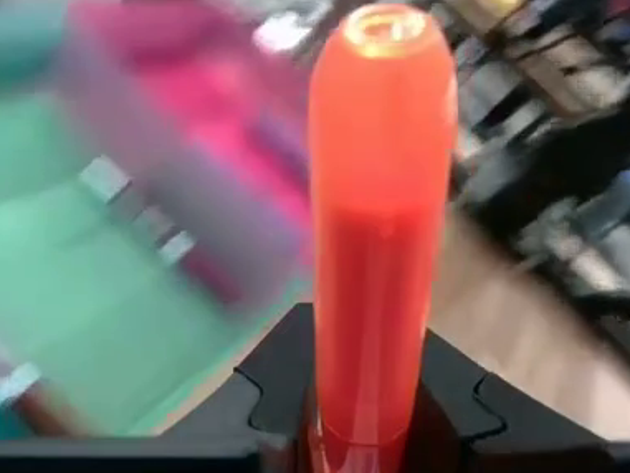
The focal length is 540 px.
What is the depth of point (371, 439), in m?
0.072
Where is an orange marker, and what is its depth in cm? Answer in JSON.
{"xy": [382, 83], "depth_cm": 4.5}
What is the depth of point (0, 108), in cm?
35.6
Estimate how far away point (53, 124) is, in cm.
37.3
